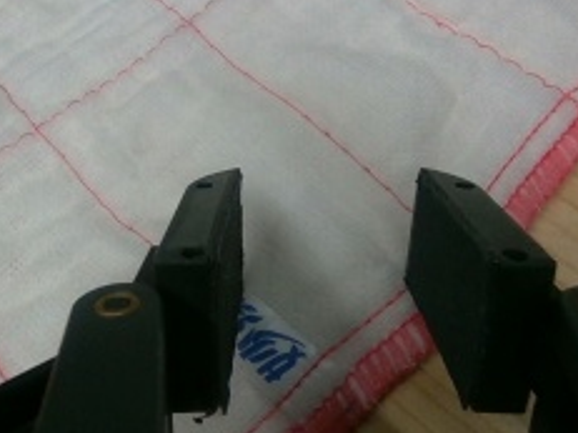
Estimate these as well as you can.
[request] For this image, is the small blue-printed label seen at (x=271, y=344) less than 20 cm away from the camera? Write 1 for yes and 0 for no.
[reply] 1
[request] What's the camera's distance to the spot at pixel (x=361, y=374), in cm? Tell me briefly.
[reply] Estimated at 10.3 cm.
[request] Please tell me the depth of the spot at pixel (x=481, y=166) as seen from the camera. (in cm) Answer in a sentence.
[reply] It's 12.0 cm away.
